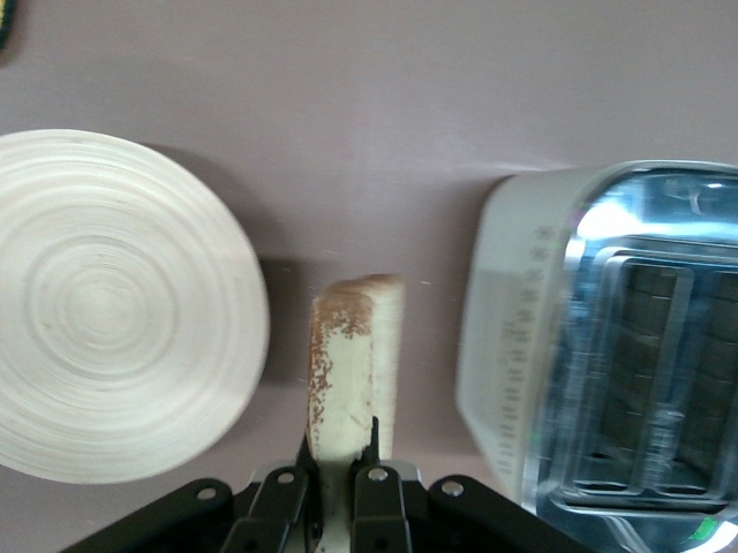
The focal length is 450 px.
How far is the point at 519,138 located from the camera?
39.9cm

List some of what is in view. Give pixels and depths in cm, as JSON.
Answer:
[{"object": "toast", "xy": [352, 369], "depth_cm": 12.4}, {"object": "toaster", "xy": [610, 346], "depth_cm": 25.0}, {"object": "plate", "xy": [117, 303], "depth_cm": 39.6}]

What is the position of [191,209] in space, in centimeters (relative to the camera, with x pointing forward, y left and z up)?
(37.1, 15.0, 5.8)

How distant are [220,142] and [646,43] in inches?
15.13

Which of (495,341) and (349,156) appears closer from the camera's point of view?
(495,341)

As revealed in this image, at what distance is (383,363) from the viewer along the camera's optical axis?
21.7 cm

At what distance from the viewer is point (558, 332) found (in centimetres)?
24.5

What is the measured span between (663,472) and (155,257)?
0.410m

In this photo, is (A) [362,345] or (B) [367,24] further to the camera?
(B) [367,24]

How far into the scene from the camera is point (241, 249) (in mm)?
381

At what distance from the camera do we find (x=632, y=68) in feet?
1.291

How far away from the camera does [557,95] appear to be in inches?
15.50

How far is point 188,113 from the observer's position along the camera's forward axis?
0.380 m

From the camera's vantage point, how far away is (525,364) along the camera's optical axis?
0.274m

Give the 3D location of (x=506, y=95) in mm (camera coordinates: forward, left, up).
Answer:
(391, -119, 162)

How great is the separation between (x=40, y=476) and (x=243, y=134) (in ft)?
1.157

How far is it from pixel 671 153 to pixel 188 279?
0.454m

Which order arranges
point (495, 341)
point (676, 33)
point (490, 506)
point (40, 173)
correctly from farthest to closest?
point (676, 33) > point (40, 173) > point (495, 341) > point (490, 506)
